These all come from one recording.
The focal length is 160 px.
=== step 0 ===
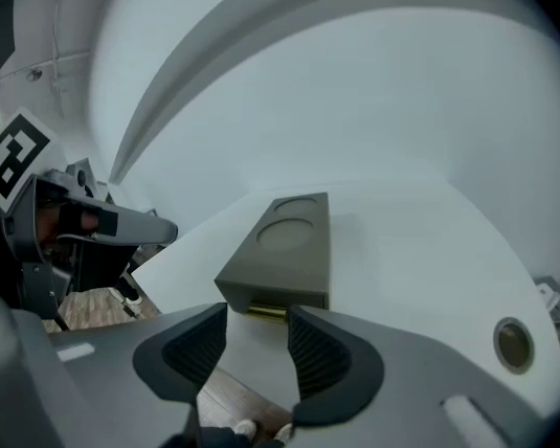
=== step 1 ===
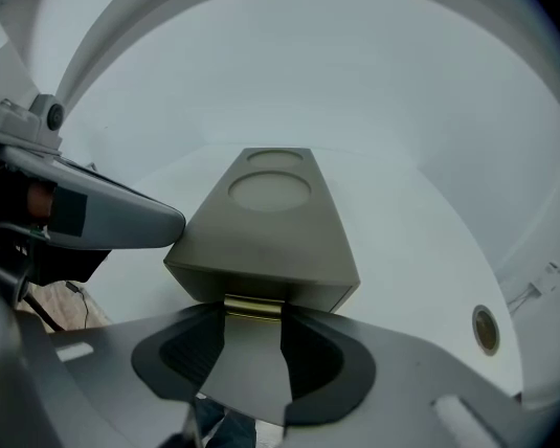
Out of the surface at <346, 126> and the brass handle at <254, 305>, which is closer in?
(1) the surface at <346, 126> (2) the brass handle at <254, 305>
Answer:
(2) the brass handle at <254, 305>
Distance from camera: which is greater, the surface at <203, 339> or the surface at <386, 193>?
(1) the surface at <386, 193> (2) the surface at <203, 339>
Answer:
(1) the surface at <386, 193>
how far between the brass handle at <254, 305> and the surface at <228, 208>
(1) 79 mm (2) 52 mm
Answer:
(1) 79 mm
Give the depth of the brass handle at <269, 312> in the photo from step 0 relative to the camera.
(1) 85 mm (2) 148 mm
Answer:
(2) 148 mm
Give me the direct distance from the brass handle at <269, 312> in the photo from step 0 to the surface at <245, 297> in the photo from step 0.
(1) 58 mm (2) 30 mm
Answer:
(2) 30 mm
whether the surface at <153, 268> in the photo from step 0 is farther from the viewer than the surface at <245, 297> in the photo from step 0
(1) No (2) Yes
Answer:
(2) Yes
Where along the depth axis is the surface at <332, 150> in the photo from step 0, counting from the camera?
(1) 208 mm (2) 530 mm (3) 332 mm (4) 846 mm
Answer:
(2) 530 mm
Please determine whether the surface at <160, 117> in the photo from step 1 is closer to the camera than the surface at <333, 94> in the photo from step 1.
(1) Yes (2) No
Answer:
(2) No
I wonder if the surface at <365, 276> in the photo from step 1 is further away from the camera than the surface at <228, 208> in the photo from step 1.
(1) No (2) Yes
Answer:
(2) Yes
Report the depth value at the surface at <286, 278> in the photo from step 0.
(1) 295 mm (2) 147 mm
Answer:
(2) 147 mm
